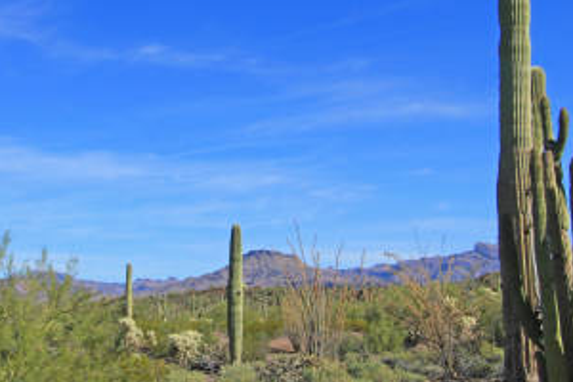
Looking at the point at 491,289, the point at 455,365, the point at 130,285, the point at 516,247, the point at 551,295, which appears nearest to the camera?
the point at 551,295

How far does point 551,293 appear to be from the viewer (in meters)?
7.37

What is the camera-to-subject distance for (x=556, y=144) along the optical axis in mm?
8361

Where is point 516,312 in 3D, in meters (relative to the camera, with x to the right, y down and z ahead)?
(2.30, 1.22, 9.46)

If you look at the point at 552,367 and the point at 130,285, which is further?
the point at 130,285

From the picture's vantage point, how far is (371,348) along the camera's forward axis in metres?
21.6

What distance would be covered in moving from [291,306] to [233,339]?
331 cm

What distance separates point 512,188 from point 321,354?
9112mm

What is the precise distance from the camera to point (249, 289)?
55133mm

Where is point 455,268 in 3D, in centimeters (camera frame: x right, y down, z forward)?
(340, 156, 1884)

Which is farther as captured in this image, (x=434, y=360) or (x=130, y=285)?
(x=130, y=285)

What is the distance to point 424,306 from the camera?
1594cm

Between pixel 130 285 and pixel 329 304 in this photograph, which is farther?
pixel 130 285

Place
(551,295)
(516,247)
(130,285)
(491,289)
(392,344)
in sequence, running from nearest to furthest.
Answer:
(551,295) → (516,247) → (392,344) → (491,289) → (130,285)

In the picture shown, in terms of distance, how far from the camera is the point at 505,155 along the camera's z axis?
9.82 m

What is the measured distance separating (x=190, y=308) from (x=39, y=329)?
31050mm

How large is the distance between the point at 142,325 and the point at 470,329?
399 inches

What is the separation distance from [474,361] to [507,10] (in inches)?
323

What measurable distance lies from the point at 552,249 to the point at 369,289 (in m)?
21.0

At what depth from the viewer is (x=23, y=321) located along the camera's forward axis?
10.6 m

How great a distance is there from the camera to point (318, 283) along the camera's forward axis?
59.0 feet

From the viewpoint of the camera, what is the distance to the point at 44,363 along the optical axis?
405 inches

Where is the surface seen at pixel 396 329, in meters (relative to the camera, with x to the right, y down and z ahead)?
(2.63, 3.36, 22.45)
